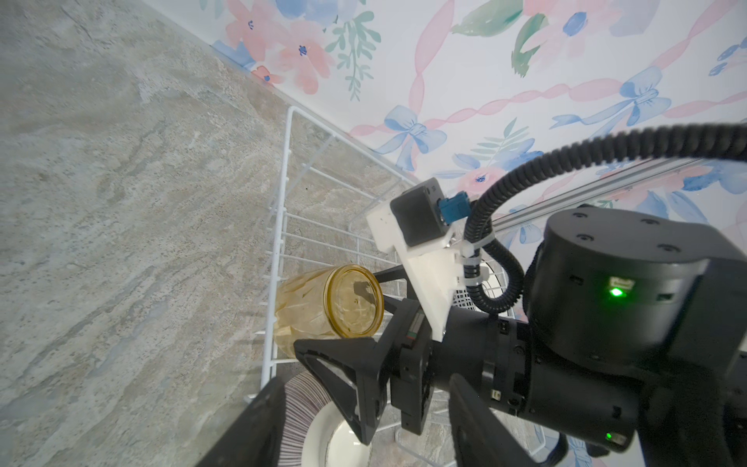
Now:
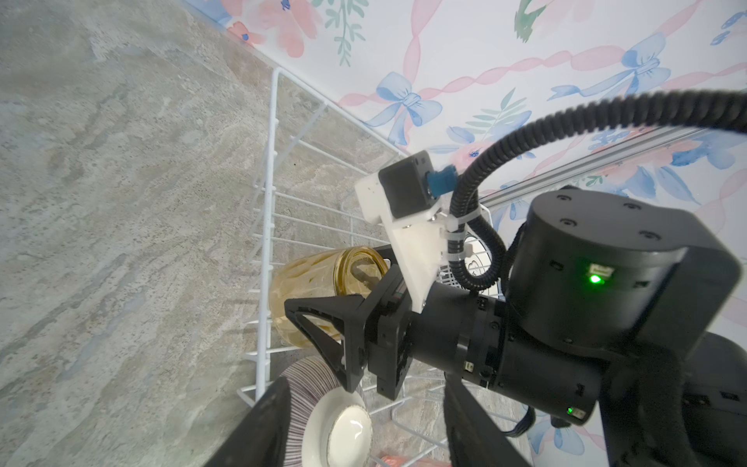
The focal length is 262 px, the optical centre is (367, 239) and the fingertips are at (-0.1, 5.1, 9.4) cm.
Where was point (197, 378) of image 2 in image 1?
[209, 384]
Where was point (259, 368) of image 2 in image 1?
[263, 375]
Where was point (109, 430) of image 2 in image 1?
[128, 426]
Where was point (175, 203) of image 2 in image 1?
[198, 222]
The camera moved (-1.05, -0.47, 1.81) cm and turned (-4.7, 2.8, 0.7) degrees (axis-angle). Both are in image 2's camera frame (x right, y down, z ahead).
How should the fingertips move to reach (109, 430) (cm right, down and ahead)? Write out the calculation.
In image 1: (128, 426)
Lens distortion: small
Corrected for the turn = (128, 426) rotated by (4.7, -2.8, -0.7) degrees = (120, 406)
Shift in y = 406 - 430 = -24 px
Pixels from centre = 406 - 239 = 167 px
Depth = (focal length * move down - pixels from centre * move ahead) / shift = (262 * (-0.47) - 167 * 1.81) / (-24) = (-123.14 - 302.27) / (-24) = -425.41 / (-24) = 17.7 cm
Right of the camera ≈ -17.5 cm
Down from the camera ≈ 12.1 cm
Offset = (right, down, depth) - fingertips = (-17.5, 12.1, 17.7) - (-0.1, 5.1, 9.4) = (-17.4, 7.0, 8.3) cm
Between the fingers? no
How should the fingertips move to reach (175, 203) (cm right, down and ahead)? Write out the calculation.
In image 1: (198, 222)
Lens distortion: small
Corrected for the turn = (198, 222) rotated by (4.7, -2.8, -0.7) degrees = (177, 202)
Shift in x = 177 - 175 = 2 px, too small to triangulate
Depth by eye ≈ 23.5 cm
Right of the camera ≈ -17.3 cm
Down from the camera ≈ -3.0 cm
Offset = (right, down, depth) - fingertips = (-17.3, -3.0, 23.5) - (-0.1, 5.1, 9.4) = (-17.2, -8.1, 14.1) cm
Between the fingers? no
